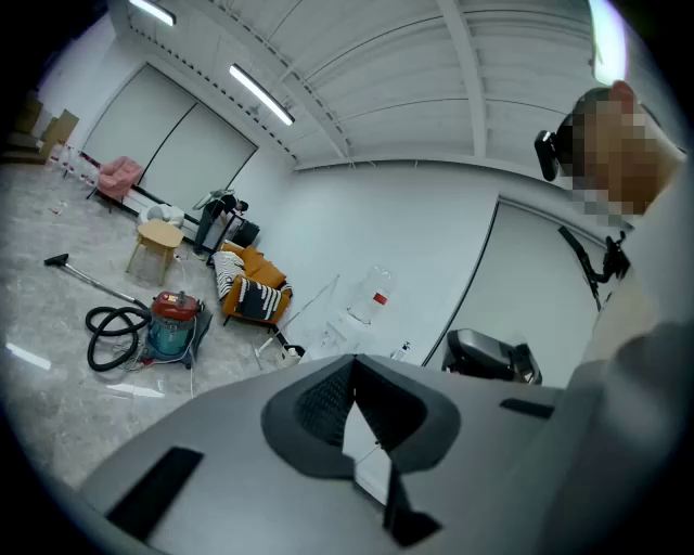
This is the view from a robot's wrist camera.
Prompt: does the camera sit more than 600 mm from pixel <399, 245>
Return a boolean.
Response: True

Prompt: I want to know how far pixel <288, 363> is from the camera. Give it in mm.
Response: ~1370 mm.

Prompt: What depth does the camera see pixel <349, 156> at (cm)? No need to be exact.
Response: ~223 cm.

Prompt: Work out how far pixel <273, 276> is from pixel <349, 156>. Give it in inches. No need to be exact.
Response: ~84 in.

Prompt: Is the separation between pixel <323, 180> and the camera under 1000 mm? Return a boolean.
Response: False

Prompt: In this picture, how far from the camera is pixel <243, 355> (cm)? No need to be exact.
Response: ~128 cm.

